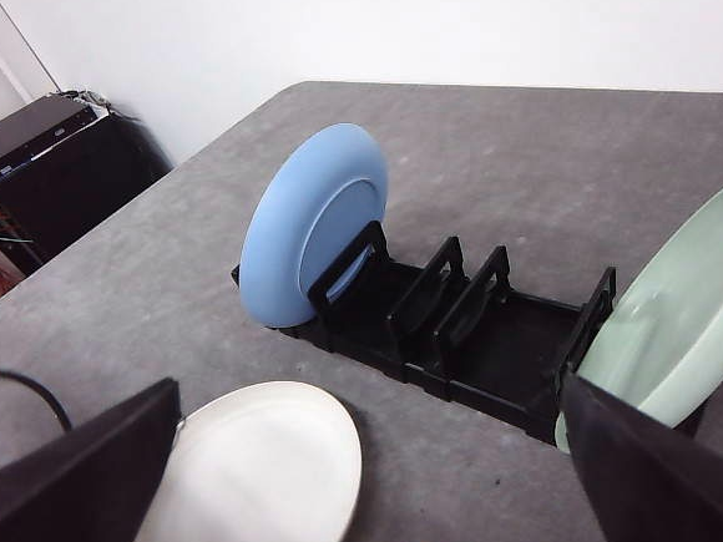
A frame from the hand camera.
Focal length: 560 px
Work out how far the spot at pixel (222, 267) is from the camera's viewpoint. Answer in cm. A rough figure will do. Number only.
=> 71
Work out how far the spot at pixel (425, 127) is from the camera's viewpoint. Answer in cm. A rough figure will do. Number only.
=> 80
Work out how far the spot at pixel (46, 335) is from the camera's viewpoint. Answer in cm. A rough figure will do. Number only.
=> 72
